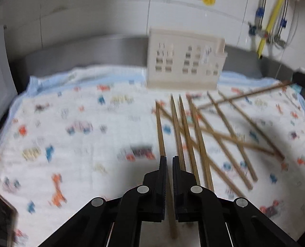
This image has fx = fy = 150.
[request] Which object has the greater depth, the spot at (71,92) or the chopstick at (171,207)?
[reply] the spot at (71,92)
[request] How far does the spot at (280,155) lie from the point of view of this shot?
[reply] approximately 20.5 centimetres
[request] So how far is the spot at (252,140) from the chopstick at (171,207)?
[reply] approximately 20.2 centimetres
